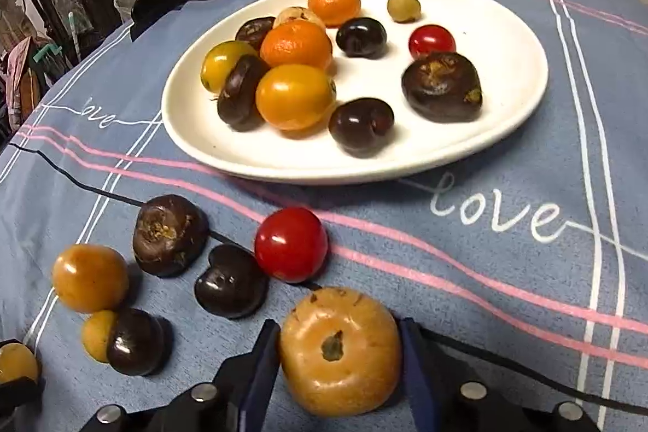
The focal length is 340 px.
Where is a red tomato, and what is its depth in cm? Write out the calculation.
Pixel: (291, 244)
Endpoints: (279, 280), (304, 207)
Size in the image = sqrt((304 - 279)**2 + (280 - 207)**2) = 77 px
Real size ~ 3.2 cm
Distance from the camera = focal length * real size / size in the image = 340 * 3.2 / 77 = 14.1 cm
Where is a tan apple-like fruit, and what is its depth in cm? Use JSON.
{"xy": [339, 351], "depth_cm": 10.3}
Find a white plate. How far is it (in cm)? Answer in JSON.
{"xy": [502, 49], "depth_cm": 18.3}
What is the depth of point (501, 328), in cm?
11.5
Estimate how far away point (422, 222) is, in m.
0.149
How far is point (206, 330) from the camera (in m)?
0.143
